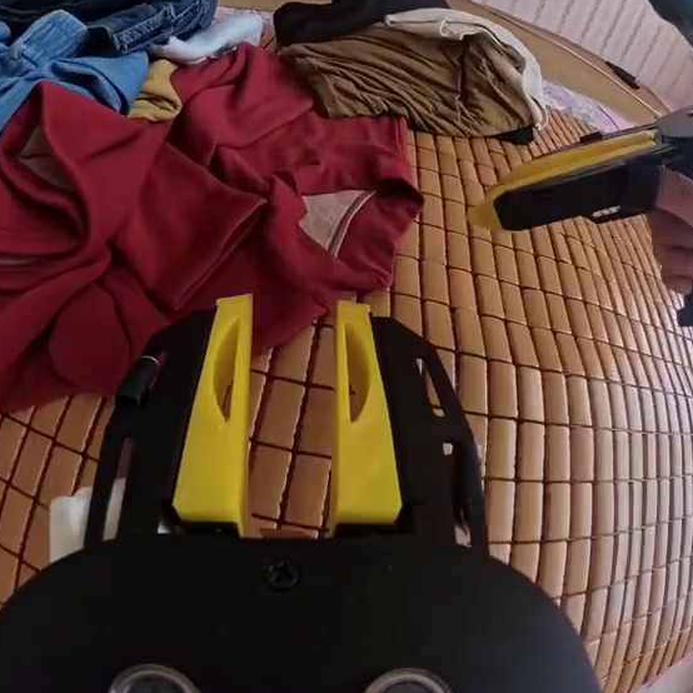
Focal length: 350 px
The camera depth at the spot at pixel column 239, row 148 is 11.1 inches.
The 3D distance between the spot at pixel column 429, row 182 and the spot at pixel column 49, row 194 comes to 12.6 inches.
The distance between the camera and the spot at pixel column 415, row 115 comes out to 13.5 inches.
The spot at pixel column 374, row 212 and the spot at pixel column 239, row 148 sit about 5.5 inches from each other.
Looking at the spot at pixel column 49, row 194 and the spot at pixel column 374, row 212, the camera sits closer to the spot at pixel column 49, row 194.
The z-distance from the camera to the spot at pixel column 429, row 182 is 12.4 inches.
